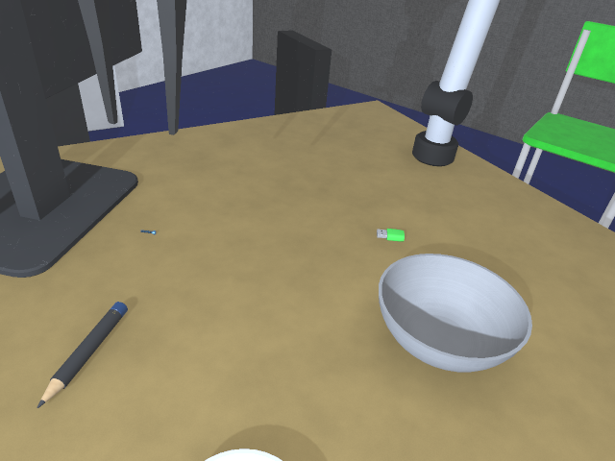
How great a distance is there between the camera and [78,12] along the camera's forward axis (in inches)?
22.14

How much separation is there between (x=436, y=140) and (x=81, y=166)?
521 mm

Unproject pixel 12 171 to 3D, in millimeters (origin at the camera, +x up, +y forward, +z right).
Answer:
(63, 493, -314)

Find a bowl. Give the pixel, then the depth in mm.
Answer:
(453, 312), 463 mm

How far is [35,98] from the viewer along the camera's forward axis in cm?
48.4

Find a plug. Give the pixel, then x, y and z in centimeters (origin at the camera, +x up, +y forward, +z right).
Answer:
(391, 234), at (-0.5, 55.9, 10.1)

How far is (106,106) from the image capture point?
0.347m

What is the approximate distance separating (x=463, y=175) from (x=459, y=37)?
0.200 metres

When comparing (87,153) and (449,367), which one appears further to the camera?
(87,153)

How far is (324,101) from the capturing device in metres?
2.399

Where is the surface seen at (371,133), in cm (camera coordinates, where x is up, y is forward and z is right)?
(17.4, 82.7, 11.4)

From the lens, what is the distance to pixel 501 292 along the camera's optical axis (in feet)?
1.447

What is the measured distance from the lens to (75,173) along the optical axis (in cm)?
61.6

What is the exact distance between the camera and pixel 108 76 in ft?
1.099

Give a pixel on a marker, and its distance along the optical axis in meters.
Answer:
(84, 351), 0.382 meters

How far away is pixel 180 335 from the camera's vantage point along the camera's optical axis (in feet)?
1.374

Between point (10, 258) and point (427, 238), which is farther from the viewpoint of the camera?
point (427, 238)

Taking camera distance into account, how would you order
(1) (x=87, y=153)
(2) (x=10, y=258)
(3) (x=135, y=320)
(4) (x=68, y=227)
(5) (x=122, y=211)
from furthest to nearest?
(1) (x=87, y=153)
(5) (x=122, y=211)
(4) (x=68, y=227)
(2) (x=10, y=258)
(3) (x=135, y=320)

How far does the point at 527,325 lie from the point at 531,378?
0.174 feet

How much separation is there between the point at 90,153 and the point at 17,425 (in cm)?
44.5
